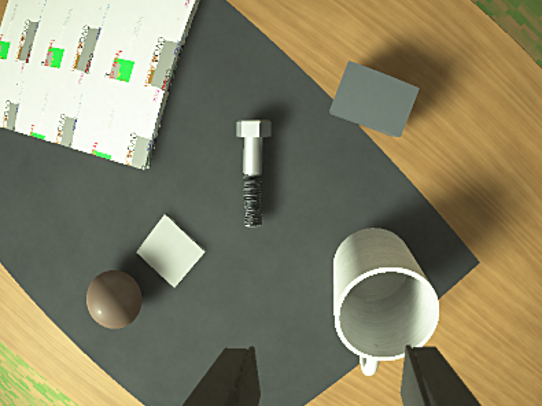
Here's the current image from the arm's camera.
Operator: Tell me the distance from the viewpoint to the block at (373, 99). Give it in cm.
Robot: 25.7 cm.
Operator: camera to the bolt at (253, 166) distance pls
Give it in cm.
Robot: 31.1 cm.
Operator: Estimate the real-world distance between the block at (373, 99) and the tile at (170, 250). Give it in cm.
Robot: 22.5 cm.
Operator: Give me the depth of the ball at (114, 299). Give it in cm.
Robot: 32.2 cm.
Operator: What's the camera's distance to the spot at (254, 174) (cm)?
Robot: 31.3 cm.
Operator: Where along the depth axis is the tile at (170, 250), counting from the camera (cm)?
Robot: 35.4 cm.
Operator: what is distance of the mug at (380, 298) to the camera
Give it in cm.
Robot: 33.3 cm.
